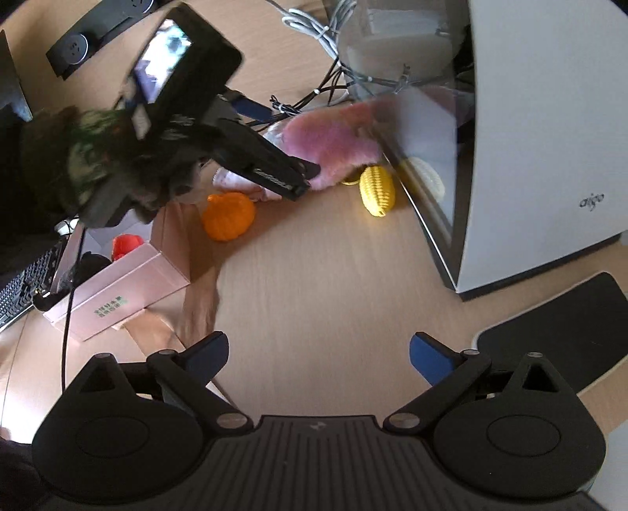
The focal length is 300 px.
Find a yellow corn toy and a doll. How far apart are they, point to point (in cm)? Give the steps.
Yellow corn toy: pixel (376, 189), depth ≈ 25.6 cm
Doll: pixel (334, 141), depth ≈ 26.5 cm
Difference in the image plane ≈ 6.2 cm
Depth difference = 26.5 - 25.6 = 0.9 cm
Distance = √(difference in the image plane² + depth difference²) = √(6.2² + 0.9²) = 6.3 cm
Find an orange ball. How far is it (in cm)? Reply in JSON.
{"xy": [227, 215], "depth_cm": 28.7}
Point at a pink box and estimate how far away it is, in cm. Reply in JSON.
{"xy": [118, 290], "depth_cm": 25.1}
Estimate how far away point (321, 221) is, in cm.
28.5
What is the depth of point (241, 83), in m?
0.42
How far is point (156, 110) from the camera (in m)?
0.14
